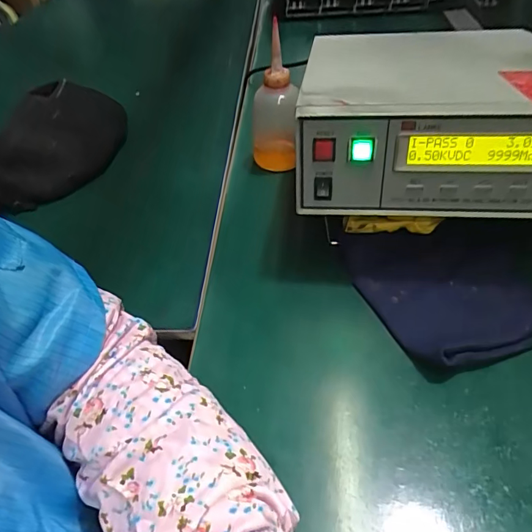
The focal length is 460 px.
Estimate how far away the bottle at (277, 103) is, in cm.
55.4
